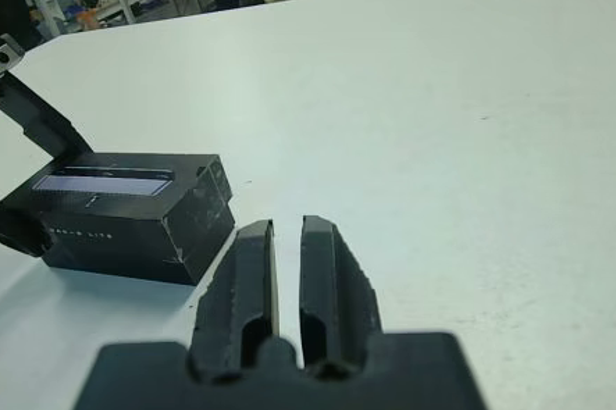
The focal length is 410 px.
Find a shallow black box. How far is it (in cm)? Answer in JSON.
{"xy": [149, 216], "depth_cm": 18.7}
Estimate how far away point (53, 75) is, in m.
0.618
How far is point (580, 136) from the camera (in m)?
0.228
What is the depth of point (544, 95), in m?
0.269
